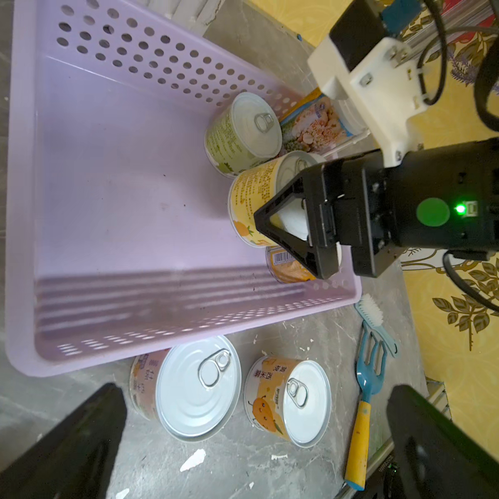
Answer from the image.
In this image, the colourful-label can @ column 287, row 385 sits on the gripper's right.
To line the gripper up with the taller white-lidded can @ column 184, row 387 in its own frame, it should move 5.1 cm to the left and 10.0 cm down.
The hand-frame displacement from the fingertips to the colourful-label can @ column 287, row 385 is 3.6 cm to the right, 15.6 cm down and 12.4 cm forward.
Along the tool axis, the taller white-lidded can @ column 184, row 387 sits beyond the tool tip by 8.0 cm.
